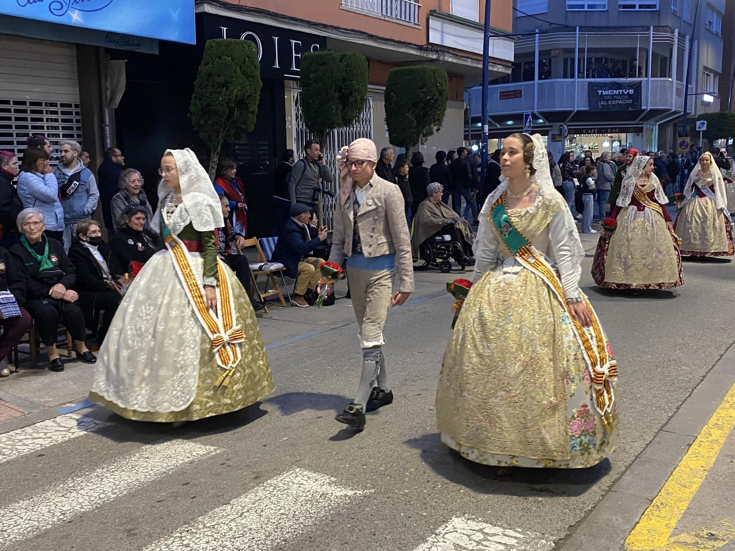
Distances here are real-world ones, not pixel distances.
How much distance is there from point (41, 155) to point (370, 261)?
459cm

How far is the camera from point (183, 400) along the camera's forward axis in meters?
4.73

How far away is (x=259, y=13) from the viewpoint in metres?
12.5

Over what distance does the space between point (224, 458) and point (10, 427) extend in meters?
1.79

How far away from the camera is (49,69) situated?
1077 centimetres

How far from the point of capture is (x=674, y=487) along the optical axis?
3975mm

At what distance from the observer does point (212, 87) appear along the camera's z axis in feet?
31.1

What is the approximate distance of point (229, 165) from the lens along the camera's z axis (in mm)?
10641

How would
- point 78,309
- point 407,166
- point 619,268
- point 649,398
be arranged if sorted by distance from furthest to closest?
point 407,166
point 619,268
point 78,309
point 649,398

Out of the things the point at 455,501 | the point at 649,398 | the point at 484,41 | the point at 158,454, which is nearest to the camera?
the point at 455,501

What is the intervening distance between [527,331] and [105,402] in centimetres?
292

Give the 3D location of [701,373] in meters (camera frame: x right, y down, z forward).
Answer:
(2.70, 0.79, 6.01)

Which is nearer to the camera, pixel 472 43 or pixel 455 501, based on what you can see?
pixel 455 501

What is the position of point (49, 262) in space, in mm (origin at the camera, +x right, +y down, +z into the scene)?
(-2870, -118, 6727)

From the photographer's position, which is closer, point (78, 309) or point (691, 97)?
point (78, 309)

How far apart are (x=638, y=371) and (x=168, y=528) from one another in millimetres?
4047

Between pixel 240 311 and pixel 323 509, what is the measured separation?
1739 mm

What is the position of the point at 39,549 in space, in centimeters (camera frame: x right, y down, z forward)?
(-153, 128, 347)

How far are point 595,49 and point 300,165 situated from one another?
36.1 meters

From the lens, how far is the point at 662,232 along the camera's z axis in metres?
9.20

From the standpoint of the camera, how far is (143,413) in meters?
4.81

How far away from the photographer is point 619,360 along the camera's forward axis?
639 cm

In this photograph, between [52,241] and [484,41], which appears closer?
[52,241]
